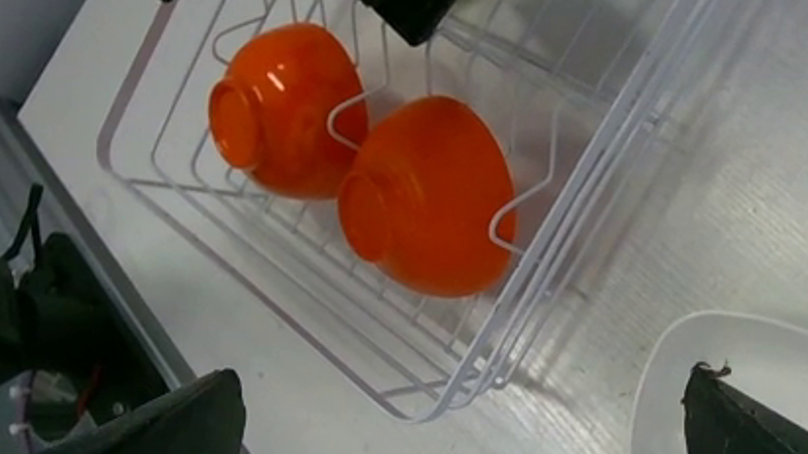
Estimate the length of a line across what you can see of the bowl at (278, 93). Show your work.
Physical size: about 9.7 cm
Edge pixels: (253, 179), (331, 36)
Apparent size = sqrt((331 - 253)^2 + (179 - 36)^2) = 163 px
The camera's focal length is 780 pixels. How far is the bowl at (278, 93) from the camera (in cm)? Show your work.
Distance from the camera = focal length * physical size / apparent size = 780 * 9.7 / 163 = 46.4 cm
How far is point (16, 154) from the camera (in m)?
0.719
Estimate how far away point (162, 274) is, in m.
0.617
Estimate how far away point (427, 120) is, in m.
0.397
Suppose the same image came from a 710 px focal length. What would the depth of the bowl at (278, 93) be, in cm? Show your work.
Distance from the camera = focal length * physical size / apparent size = 710 * 9.7 / 163 = 42.3 cm
